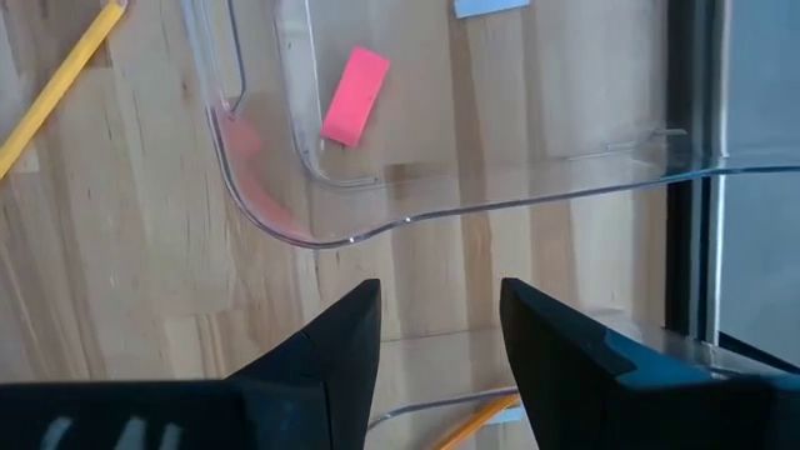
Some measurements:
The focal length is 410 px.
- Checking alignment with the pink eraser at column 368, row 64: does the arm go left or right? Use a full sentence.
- Horizontally, the pink eraser at column 368, row 64 is offset from the gripper to the left.
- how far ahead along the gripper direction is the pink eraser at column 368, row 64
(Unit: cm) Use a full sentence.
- Along the gripper's pointing direction, the pink eraser at column 368, row 64 lies ahead of the fingertips by 14.4 centimeters.
